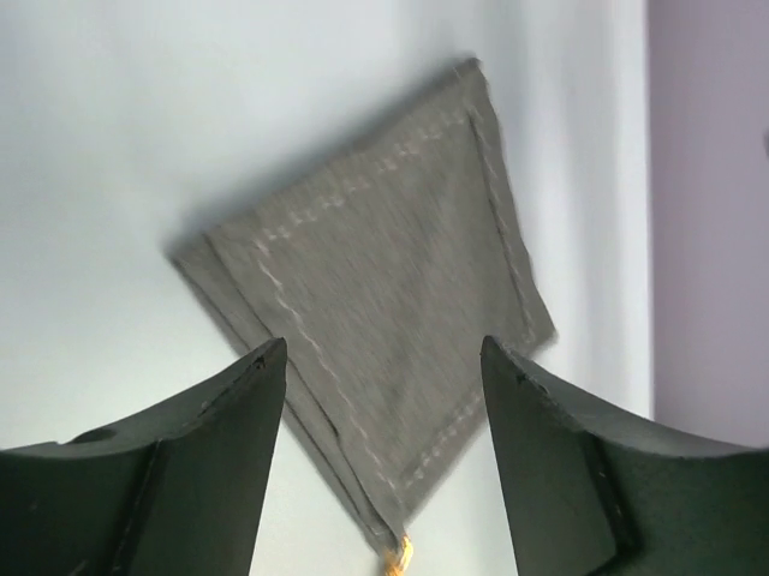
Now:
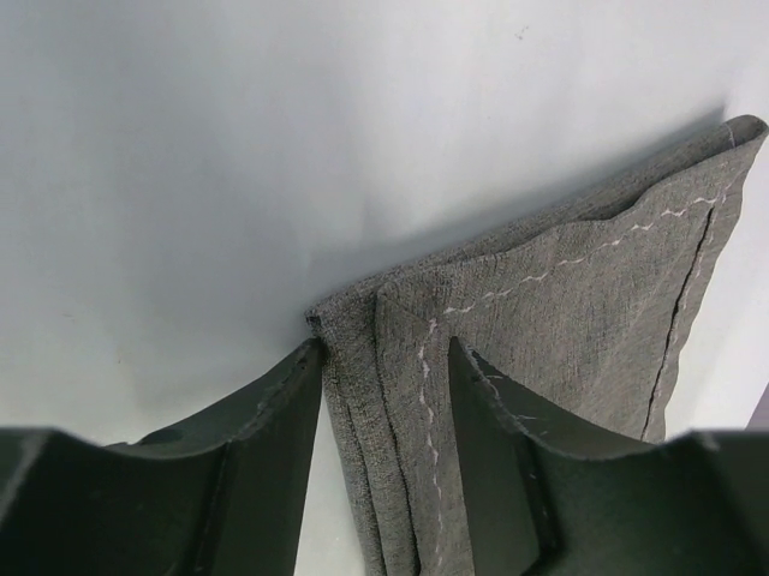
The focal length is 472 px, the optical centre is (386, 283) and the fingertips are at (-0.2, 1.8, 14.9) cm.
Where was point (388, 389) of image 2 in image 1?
[250, 299]
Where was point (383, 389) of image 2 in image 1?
[246, 299]
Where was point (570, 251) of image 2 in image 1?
[351, 180]
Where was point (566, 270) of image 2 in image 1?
[361, 194]
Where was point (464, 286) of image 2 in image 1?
[274, 218]
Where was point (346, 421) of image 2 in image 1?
[223, 322]
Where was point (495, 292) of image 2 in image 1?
[304, 219]
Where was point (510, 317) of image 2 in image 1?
[331, 236]
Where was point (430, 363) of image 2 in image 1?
[279, 278]
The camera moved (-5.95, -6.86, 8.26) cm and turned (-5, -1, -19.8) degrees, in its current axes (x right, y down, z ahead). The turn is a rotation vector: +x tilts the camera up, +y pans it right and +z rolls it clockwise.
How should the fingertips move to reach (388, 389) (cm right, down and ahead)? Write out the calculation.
Same point in image 1: (250, 299)
Lens distortion: small
With the camera's turn undone = (250, 299) rotated by (5, 1, 19.8) degrees = (268, 213)
Shift in y = 213 − 389 = -176 px
Pixels from centre = 213 − 283 = -70 px
Depth = (focal length × move down − pixels from centre × move ahead) ÷ shift = (472 × (-6.86) − (-70) × 8.26) ÷ (-176) = (-3237.92 − (-578.2)) ÷ (-176) = -2659.72 ÷ (-176) = 15.1 cm
Right of the camera = (x − centre x) × depth ÷ focal length = (388 − 386) × 15.1 ÷ 472 = 0.1 cm
Down from the camera = (y − centre y) × depth ÷ focal length = (389 − 283) × 15.1 ÷ 472 = 3.4 cm
From the fingertips = (right, down, depth) − fingertips = (0.1, 3.4, 15.1) − (-0.2, 1.8, 14.9) = (0.3, 1.6, 0.2) cm
Between the fingers? maybe
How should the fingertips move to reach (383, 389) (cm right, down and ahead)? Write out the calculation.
Same point in image 1: (246, 299)
Lens distortion: small
With the camera's turn undone = (246, 299) rotated by (5, 1, 19.8) degrees = (264, 212)
Shift in y = 212 − 389 = -177 px
Pixels from centre = 212 − 283 = -71 px
Depth = (focal length × move down − pixels from centre × move ahead) ÷ shift = (472 × (-6.86) − (-71) × 8.26) ÷ (-177) = (-3237.92 − (-586.46)) ÷ (-177) = -2651.46 ÷ (-177) = 15.0 cm
Right of the camera = (x − centre x) × depth ÷ focal length = (383 − 386) × 15.0 ÷ 472 = -0.1 cm
Down from the camera = (y − centre y) × depth ÷ focal length = (389 − 283) × 15.0 ÷ 472 = 3.4 cm
From the fingertips = (right, down, depth) − fingertips = (-0.1, 3.4, 15.0) − (-0.2, 1.8, 14.9) = (0.1, 1.6, 0.1) cm
Between the fingers? maybe
